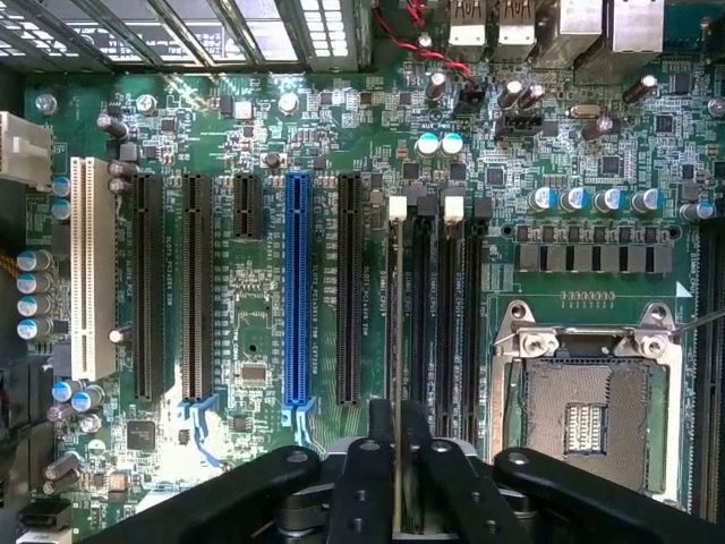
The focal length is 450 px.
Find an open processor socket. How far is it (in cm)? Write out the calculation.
Position in the image: (589, 419)
Endpoints: (491, 395), (682, 403)
Apparent size = √((682 - 491)² + (403 - 395)²) = 191 px
Actual size ≈ 7.6 cm
Distance = focal length · actual size / apparent size = 450 · 7.6 / 191 = 17.9 cm
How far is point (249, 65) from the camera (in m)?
0.176
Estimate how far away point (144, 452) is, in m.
0.186
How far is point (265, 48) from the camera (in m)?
0.165
